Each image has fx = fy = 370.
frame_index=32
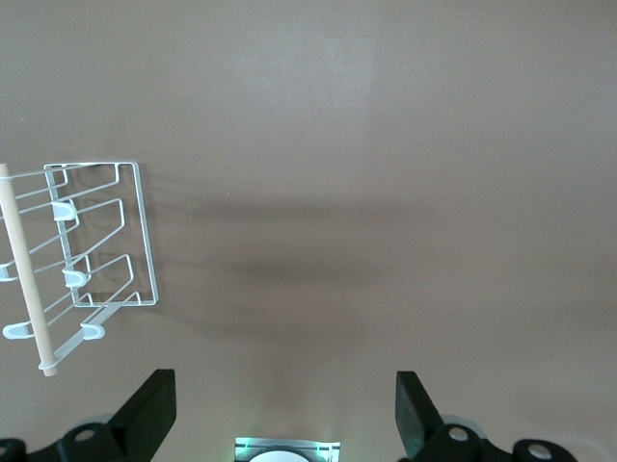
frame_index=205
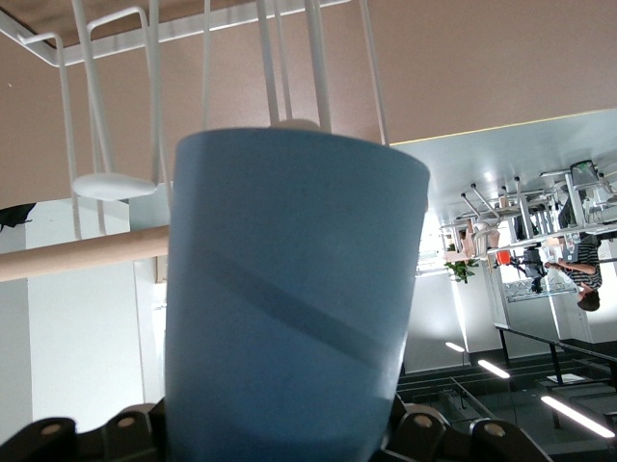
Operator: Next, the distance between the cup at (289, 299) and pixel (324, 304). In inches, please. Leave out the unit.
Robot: 0.3
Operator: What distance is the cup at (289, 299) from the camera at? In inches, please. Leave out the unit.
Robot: 3.1
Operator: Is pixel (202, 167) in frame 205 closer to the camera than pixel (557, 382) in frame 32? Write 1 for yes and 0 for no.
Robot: 1
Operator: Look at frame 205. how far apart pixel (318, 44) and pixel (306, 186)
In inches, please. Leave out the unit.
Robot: 10.0
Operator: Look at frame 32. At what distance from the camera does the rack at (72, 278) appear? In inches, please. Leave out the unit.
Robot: 16.9
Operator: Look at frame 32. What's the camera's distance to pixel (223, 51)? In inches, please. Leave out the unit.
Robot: 19.9
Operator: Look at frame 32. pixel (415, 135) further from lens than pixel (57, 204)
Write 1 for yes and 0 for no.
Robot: 1
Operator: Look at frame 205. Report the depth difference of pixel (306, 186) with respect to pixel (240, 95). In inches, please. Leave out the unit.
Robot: -11.5
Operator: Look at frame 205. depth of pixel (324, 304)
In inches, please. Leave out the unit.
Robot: 3.1
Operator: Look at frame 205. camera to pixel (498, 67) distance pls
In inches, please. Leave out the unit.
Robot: 15.6
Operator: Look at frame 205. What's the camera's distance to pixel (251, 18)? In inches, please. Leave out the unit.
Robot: 10.3
